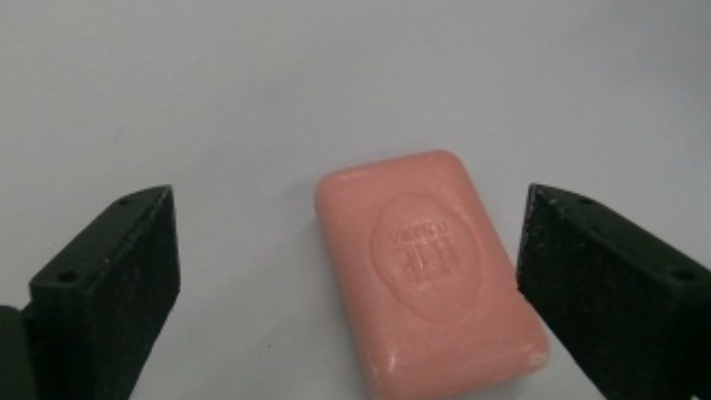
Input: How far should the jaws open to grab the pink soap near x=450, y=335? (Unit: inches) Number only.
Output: 2.0
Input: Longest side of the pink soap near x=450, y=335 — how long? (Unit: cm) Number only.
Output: 7.4
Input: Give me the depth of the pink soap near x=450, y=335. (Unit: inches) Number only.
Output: 5.3
